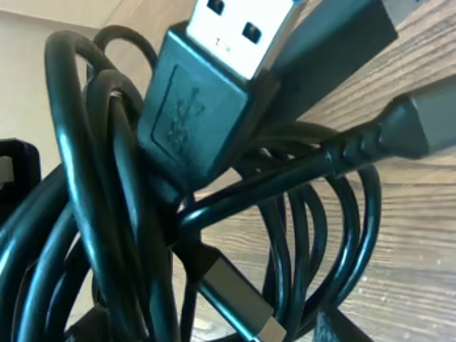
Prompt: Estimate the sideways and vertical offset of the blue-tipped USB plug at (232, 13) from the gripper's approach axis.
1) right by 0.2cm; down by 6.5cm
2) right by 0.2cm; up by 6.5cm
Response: 2

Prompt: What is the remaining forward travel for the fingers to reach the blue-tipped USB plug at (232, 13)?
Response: 0.7cm

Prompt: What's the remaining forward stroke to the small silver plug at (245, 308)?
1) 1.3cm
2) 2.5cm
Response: 1

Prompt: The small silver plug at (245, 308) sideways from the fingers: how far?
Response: Right by 0.6cm

